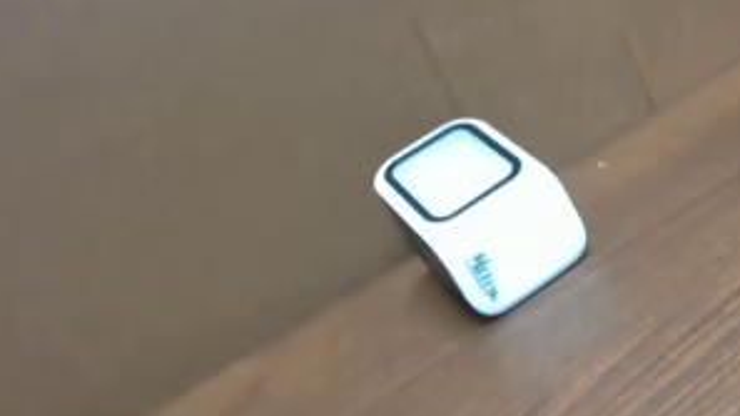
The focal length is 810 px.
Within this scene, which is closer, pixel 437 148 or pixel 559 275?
pixel 559 275

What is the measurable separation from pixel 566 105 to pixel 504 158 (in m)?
0.149

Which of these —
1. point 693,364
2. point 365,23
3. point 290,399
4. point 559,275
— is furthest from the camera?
point 365,23

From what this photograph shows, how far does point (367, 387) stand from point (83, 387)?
0.866 feet

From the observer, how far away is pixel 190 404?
62.0 centimetres

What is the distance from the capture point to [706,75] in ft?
2.126

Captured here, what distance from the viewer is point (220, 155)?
621 millimetres

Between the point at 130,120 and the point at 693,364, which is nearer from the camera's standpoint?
the point at 693,364

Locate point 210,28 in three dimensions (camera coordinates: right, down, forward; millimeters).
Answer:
(-104, -122, 594)

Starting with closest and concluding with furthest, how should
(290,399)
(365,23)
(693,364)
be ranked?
(693,364) < (290,399) < (365,23)

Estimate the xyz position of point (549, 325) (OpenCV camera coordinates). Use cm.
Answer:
(10.4, 6.8, 45.6)

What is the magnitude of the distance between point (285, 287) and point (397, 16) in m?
0.225

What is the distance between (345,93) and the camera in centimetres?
61.7

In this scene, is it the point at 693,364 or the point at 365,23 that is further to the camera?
the point at 365,23

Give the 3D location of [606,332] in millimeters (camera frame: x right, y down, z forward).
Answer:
(127, 67, 421)

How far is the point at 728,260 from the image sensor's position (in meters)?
0.416

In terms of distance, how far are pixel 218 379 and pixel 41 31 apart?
26.7cm

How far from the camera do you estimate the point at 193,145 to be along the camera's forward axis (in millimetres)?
617

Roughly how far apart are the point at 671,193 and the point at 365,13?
0.253m

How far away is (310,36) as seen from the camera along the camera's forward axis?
602mm

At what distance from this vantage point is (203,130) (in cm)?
61.4

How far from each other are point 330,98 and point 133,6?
140 millimetres

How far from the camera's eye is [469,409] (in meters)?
0.428
